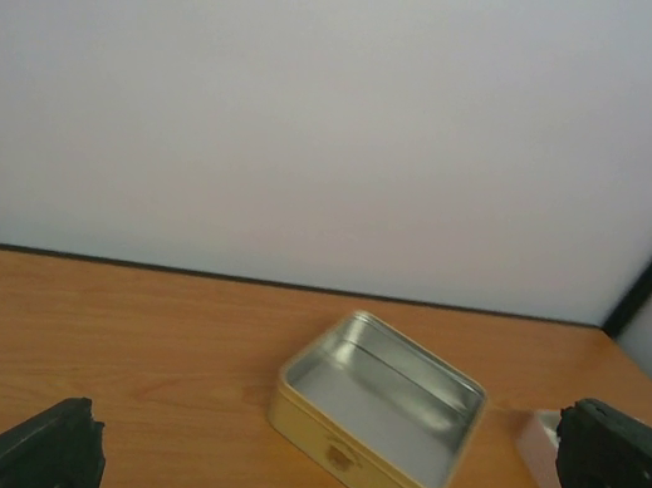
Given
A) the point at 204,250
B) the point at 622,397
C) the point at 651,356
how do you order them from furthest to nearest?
1. the point at 651,356
2. the point at 622,397
3. the point at 204,250

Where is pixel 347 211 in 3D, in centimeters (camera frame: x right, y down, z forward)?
(3.0, -4.5, 69.1)

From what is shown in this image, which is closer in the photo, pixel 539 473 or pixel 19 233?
pixel 539 473

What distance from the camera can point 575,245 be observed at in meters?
0.82

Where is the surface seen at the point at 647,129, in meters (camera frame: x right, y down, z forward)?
(0.476, -0.169, 0.724)

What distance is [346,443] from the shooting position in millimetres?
437

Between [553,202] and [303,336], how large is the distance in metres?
0.45

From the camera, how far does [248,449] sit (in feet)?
1.49

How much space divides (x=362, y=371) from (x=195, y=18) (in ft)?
1.45

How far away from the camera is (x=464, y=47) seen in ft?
1.97

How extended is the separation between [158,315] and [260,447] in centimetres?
20.2

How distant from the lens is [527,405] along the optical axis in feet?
2.10

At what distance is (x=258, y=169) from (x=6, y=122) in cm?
28.4

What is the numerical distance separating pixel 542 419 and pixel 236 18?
56.4 centimetres

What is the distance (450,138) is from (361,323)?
0.903ft

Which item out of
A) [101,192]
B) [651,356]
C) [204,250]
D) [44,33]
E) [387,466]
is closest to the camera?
[387,466]

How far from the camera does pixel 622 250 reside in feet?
2.80

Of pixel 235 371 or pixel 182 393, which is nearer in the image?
pixel 182 393

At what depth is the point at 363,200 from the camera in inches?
27.04

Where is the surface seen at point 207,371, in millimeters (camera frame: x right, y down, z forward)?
(-125, 136, 518)

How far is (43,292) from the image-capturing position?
53.9cm

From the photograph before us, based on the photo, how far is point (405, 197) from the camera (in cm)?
69.8
